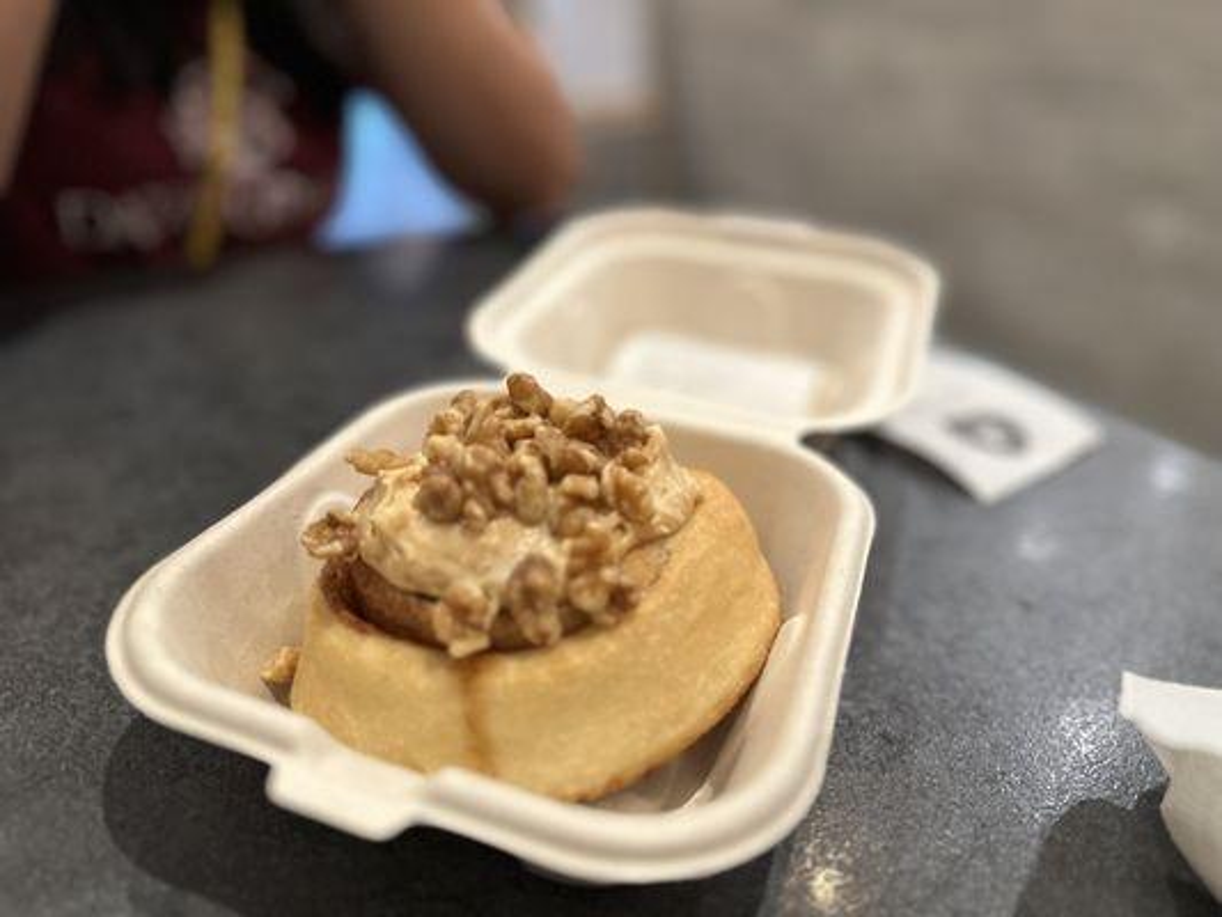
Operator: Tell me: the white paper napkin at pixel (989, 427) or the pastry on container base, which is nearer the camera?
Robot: The pastry on container base.
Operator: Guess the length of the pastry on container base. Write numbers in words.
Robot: One hundred two millimetres.
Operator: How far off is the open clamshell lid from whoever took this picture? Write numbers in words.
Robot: Five hundred eighty-seven millimetres.
